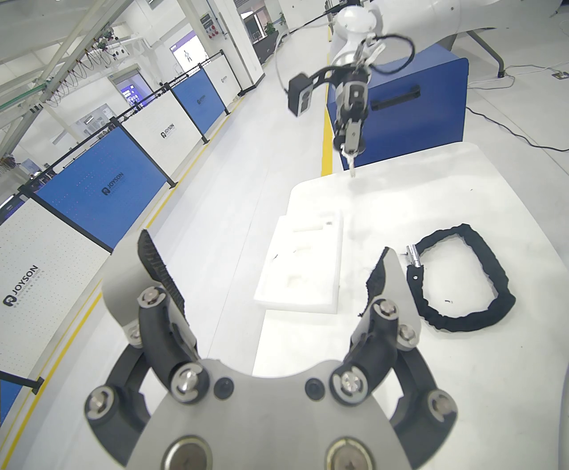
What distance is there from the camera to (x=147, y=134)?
10.301 feet

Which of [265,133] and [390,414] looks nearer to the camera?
[390,414]

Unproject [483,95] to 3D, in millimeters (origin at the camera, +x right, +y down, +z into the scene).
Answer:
(1776, -1201, 1616)

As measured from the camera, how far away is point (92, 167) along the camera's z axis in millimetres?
2440

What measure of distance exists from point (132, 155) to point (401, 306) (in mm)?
3658

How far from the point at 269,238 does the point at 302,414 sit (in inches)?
62.88

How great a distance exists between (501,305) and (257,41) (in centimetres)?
829.2

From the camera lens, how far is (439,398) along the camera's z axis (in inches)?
2.51

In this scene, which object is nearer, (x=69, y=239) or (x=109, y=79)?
(x=69, y=239)

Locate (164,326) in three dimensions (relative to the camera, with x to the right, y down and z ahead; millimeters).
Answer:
(-39, 32, 76)

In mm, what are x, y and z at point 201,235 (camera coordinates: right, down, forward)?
(-704, -36, 2105)

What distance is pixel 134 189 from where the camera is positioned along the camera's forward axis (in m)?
2.890

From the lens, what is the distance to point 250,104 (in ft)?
15.483

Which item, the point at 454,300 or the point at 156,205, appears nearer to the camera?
the point at 454,300

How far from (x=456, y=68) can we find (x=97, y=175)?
3291 millimetres

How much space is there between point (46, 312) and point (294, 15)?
8535 mm

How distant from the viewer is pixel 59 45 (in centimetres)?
425.9

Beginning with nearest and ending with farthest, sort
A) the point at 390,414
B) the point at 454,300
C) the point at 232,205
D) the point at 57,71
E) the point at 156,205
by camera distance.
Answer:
the point at 390,414, the point at 454,300, the point at 232,205, the point at 156,205, the point at 57,71

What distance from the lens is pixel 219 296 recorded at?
1.485 m

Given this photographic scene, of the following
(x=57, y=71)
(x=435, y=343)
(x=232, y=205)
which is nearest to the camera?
(x=435, y=343)

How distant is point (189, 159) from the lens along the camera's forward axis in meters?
3.908

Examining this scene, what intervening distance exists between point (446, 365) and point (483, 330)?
0.085 m

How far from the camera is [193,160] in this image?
3930 millimetres
